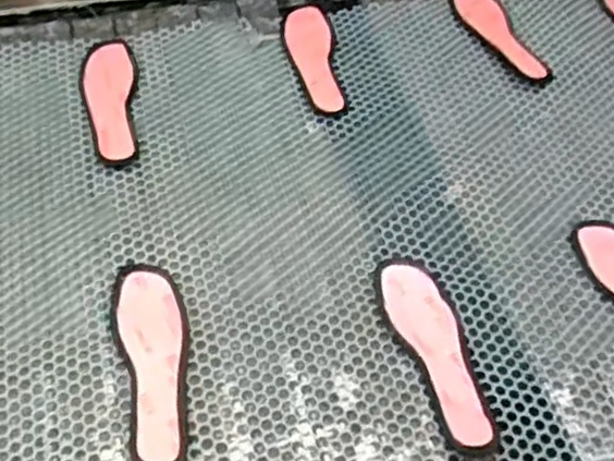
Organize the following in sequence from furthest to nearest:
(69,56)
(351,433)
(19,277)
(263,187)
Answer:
(69,56), (263,187), (19,277), (351,433)

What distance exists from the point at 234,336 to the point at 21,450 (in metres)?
0.255

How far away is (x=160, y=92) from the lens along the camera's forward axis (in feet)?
3.414

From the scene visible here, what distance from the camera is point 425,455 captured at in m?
0.774

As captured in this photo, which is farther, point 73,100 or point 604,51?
point 604,51

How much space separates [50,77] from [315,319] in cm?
53.3

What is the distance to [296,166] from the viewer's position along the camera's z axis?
0.980 m

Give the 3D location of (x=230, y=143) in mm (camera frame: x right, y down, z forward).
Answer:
(-105, -118, 997)

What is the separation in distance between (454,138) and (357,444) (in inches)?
18.04

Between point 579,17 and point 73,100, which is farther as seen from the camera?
point 579,17

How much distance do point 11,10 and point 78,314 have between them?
537mm

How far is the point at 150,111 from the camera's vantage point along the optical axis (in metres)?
1.017

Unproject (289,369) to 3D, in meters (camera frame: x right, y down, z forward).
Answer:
(-0.020, 0.155, 0.815)

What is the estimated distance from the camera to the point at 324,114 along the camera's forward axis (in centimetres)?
104.3

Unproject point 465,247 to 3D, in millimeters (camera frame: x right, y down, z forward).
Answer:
(195, 22, 927)

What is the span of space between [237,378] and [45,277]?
265mm

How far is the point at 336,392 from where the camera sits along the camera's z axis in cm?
80.5

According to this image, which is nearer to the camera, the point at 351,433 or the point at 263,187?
the point at 351,433

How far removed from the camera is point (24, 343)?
0.806 meters

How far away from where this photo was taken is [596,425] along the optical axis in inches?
31.81

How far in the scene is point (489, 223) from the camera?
37.22 inches

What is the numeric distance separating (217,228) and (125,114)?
0.752 ft

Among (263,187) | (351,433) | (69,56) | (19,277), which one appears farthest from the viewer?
(69,56)
